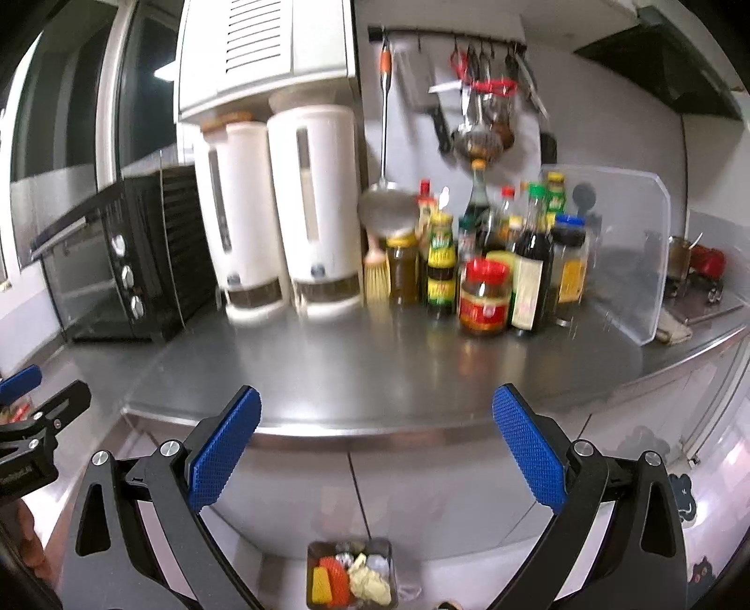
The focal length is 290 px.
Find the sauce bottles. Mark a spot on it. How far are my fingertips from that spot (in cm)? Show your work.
Where the fingertips would meet: at (376, 387), depth ~ 12.9 cm
Sauce bottles: at (488, 272), depth ~ 39.7 cm
Forward = object depth - fingertip depth = 39.7 - 12.9 = 26.8 cm
Right of the fingertips ~ 16.7 cm
Down from the fingertips ~ -8.9 cm
Distance = sqrt(forward**2 + right**2 + down**2) = sqrt(26.8**2 + 16.7**2 + (-8.9)**2) = 32.8 cm
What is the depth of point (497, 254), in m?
0.486
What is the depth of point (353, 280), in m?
0.569
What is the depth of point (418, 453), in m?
0.334
